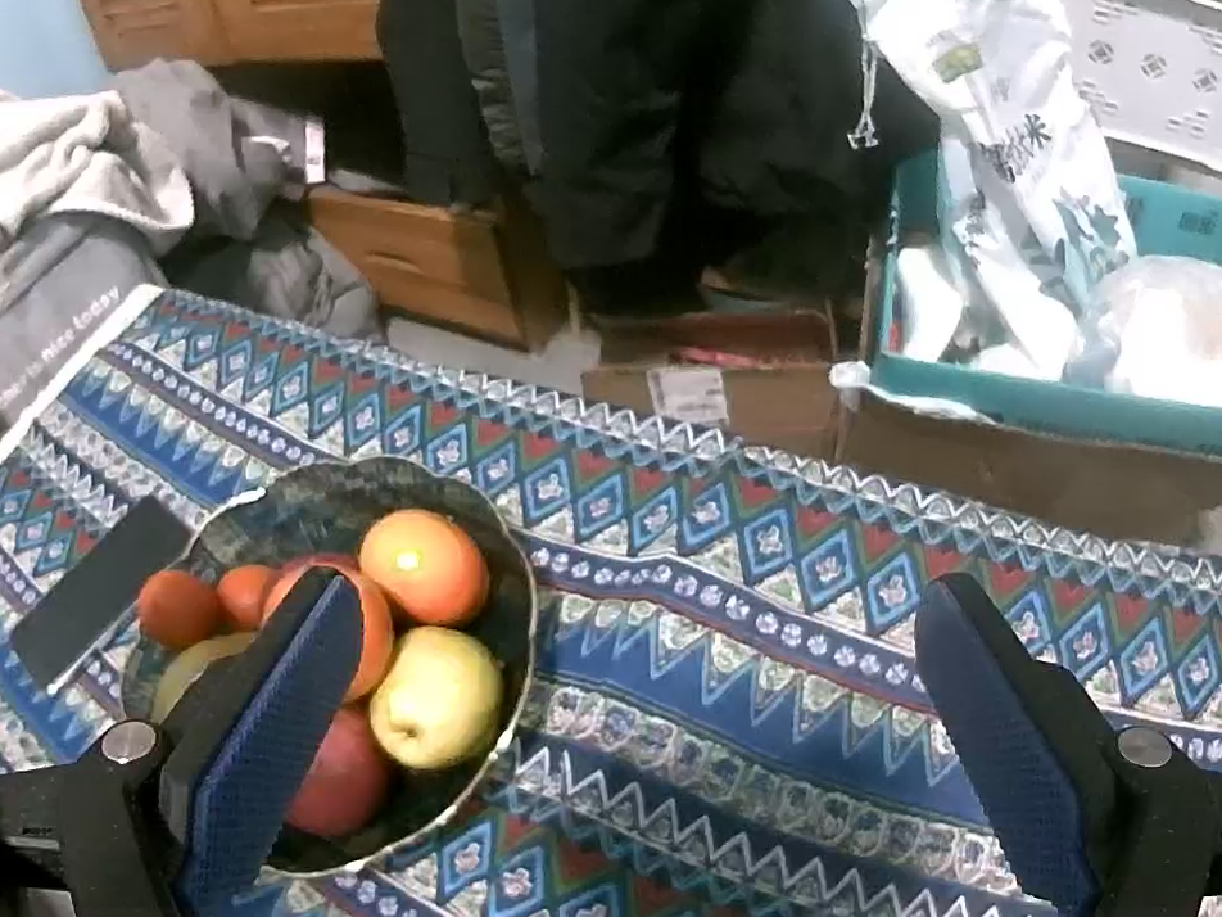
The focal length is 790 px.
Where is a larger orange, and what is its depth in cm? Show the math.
Position in the image: (419, 559)
Opposite edges: (379, 518), (476, 615)
Span in the image = √((476 - 379)² + (615 - 518)²) = 137 px
Physical span ≈ 6.9 cm
Distance from the camera = focal length × physical span / span in the image = 790 × 6.9 / 137 = 39.8 cm
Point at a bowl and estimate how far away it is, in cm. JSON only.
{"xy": [320, 506], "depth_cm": 43.9}
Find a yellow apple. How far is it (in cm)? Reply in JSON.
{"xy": [433, 709], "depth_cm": 31.2}
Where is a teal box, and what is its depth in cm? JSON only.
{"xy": [1175, 222], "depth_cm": 61.9}
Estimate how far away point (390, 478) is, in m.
0.435
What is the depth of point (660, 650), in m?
0.362
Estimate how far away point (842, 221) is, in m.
0.670
